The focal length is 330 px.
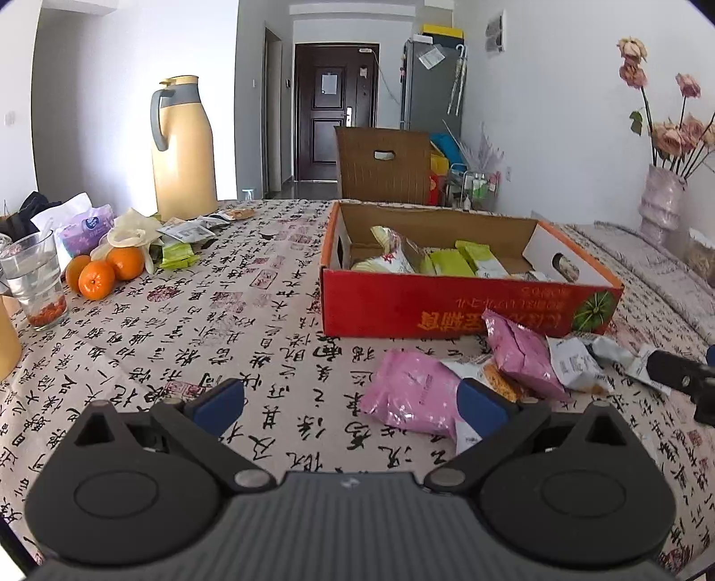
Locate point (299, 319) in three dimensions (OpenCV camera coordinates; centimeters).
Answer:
(-5.1, 2.0, 33.0)

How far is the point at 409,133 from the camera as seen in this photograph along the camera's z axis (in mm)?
1207

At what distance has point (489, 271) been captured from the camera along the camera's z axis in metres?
0.399

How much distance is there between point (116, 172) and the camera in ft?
8.219

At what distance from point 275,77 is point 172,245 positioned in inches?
154.74

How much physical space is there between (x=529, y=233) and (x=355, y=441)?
436mm

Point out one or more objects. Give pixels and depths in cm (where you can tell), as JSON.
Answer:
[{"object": "glass", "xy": [35, 285]}, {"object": "red cardboard box", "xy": [447, 313], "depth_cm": 28.9}, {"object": "yellow thermos jug", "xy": [182, 146], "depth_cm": 54.8}]

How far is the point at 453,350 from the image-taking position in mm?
295

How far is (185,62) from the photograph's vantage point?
2033 millimetres

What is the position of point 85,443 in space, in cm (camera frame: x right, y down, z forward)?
(-7.1, 3.9, 6.2)

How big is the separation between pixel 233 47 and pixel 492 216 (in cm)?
272.0

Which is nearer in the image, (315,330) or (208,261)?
(315,330)

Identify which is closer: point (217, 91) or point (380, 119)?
point (217, 91)

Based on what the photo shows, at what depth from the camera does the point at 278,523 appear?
0.046 meters

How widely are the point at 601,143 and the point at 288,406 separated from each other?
1.383 m

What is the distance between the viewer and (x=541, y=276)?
36.3 centimetres

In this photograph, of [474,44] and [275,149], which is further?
[275,149]

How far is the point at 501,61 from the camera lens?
1.661m
